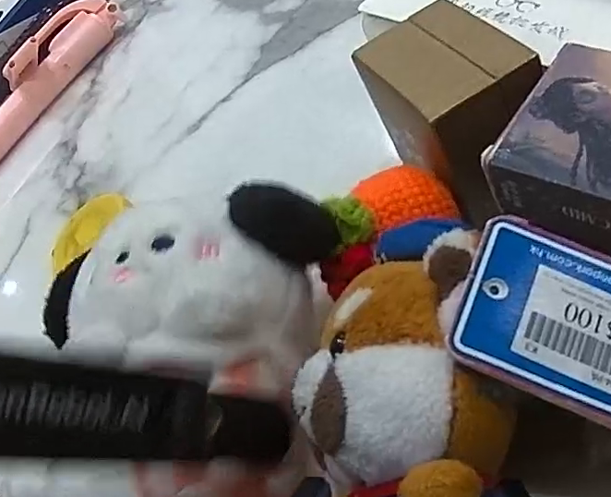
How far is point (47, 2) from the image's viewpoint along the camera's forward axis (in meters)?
0.561

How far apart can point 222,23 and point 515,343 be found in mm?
345

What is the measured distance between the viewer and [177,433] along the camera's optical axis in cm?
12.7

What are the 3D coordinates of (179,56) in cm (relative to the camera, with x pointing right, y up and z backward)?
(-8.3, 12.3, -42.7)

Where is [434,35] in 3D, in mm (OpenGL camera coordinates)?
(42, 75, -228)

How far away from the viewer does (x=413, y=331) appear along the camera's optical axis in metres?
0.151

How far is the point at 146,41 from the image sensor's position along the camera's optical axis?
466mm

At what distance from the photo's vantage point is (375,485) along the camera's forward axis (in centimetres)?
12.8

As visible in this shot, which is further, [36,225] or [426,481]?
[36,225]

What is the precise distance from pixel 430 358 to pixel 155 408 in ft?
0.194

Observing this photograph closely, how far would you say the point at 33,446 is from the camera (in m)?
0.111

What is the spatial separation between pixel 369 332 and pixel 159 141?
0.826 ft

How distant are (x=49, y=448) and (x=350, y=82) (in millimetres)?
253

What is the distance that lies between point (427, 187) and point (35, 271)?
23.4 centimetres

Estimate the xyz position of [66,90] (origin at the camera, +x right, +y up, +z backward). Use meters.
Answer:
(-0.179, 0.119, -0.481)

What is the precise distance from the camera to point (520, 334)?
0.143 meters

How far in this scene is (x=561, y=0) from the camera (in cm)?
25.7

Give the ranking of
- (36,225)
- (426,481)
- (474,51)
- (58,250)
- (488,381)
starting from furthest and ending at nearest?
(36,225)
(58,250)
(474,51)
(488,381)
(426,481)

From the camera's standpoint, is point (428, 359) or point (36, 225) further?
point (36, 225)

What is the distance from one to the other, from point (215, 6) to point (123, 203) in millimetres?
198

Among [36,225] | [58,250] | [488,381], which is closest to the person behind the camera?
[488,381]

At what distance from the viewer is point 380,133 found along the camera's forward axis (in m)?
0.297
